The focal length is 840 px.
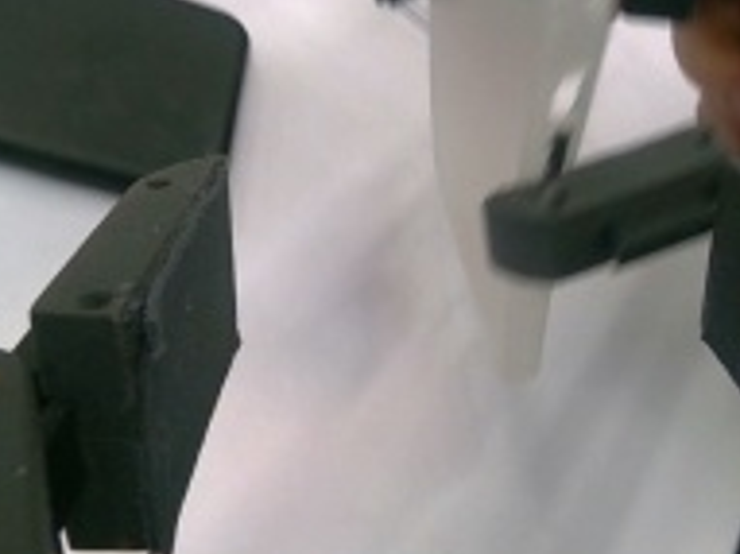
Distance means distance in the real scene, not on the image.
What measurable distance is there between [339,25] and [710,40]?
14.7 cm

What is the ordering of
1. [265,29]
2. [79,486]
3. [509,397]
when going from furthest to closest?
[265,29]
[509,397]
[79,486]

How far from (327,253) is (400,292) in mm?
27

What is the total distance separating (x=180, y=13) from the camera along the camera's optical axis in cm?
27.4

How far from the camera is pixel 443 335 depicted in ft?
0.90

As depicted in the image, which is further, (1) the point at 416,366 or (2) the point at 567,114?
(1) the point at 416,366

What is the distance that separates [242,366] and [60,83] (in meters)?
0.10

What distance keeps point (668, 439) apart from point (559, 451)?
46mm

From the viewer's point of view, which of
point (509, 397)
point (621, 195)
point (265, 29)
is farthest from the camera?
point (265, 29)

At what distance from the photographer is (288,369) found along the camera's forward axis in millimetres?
248

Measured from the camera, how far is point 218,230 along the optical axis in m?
0.10

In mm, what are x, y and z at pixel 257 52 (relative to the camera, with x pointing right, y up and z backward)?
(-40, 80, -293)

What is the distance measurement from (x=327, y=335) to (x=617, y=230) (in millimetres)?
131

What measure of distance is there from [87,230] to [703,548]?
0.718ft

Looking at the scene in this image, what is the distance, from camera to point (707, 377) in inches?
12.31

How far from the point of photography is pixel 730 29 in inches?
8.32

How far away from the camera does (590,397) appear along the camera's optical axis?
0.29 metres

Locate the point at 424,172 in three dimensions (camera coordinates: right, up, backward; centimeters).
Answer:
(1.9, 3.8, -30.0)

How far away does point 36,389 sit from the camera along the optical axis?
0.247 feet

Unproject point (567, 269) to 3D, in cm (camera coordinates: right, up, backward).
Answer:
(3.4, 0.2, -14.4)

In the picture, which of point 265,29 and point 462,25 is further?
point 265,29

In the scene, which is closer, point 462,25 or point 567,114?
point 567,114

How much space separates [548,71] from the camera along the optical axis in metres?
0.13
